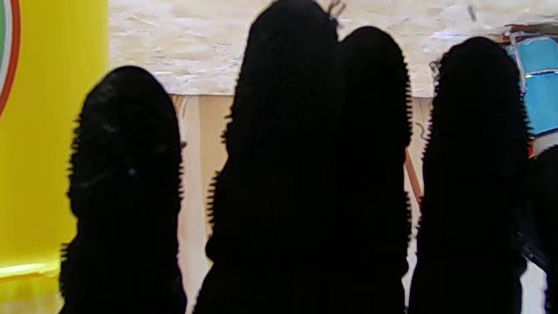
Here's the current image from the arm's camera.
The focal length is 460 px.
Report the point-to-point distance between pixel (13,65) and the yellow mustard bottle @ (15,97). Answer in centimeters. Don't use digits.
One centimetre.
In this image, which is closer: the yellow mustard bottle @ (15,97) or pixel (238,22)?
The yellow mustard bottle @ (15,97).
distance camera pixel (138,181)
Answer in centimeters. Don't use digits.
Nine centimetres.
